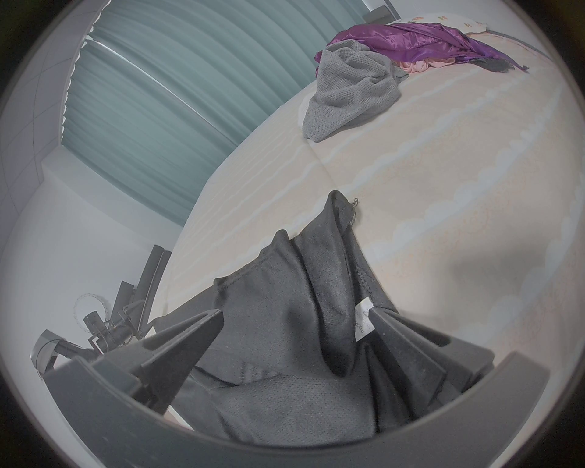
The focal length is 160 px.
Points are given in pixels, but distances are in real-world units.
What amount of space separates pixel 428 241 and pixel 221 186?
0.66 metres

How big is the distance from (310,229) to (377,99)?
0.21m

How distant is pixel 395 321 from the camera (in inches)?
2.42

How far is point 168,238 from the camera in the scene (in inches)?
79.38

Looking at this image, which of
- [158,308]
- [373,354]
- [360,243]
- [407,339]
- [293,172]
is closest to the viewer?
[407,339]

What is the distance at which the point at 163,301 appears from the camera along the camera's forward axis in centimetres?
44.9

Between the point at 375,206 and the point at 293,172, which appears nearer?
the point at 375,206

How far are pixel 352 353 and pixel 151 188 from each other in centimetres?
258.4

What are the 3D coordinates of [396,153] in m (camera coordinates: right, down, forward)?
(0.106, -0.081, 0.132)

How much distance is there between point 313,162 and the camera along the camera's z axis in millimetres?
221

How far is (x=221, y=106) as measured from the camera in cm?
104.1

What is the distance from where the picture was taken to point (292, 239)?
6.36 inches

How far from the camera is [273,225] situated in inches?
8.33

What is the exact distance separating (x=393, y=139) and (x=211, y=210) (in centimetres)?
53.3

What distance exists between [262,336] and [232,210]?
0.966 feet

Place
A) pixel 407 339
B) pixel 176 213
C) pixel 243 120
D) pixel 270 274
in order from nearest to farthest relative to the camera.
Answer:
pixel 407 339
pixel 270 274
pixel 243 120
pixel 176 213

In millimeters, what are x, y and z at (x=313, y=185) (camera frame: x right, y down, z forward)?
(28, -62, 194)

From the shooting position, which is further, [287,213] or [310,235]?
[287,213]

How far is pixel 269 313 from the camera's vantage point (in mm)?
130

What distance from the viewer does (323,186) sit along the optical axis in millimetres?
181

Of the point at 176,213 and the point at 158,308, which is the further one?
the point at 176,213

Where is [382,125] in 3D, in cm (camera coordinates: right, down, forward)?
(11.7, -14.0, 16.2)

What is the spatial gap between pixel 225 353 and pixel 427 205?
24.0 centimetres
